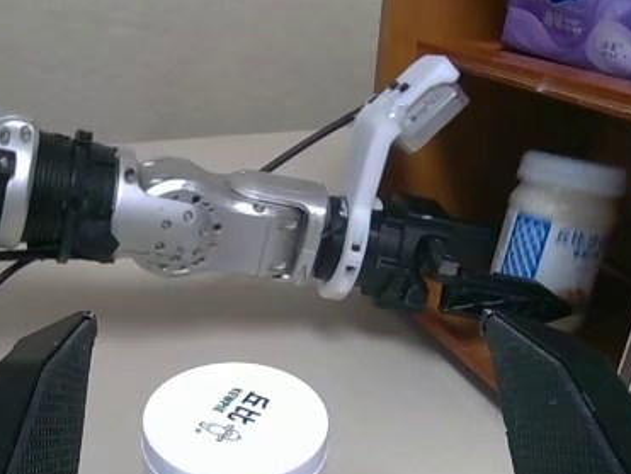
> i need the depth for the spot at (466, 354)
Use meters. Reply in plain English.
The distance from the camera to the spot at (466, 354) is 0.382 m.
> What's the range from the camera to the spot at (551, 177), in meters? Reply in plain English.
In this image, the depth of the spot at (551, 177) is roughly 0.347 m.
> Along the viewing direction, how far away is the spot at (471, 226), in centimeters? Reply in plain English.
The distance between the lens and the spot at (471, 226) is 37.3 cm.
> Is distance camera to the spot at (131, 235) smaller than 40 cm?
Yep
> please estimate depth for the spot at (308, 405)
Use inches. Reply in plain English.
In this image, the depth of the spot at (308, 405) is roughly 7.8 in.
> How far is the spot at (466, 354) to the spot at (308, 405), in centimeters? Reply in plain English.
The real-world distance between the spot at (466, 354) and the spot at (308, 405) is approximately 20.2 cm.
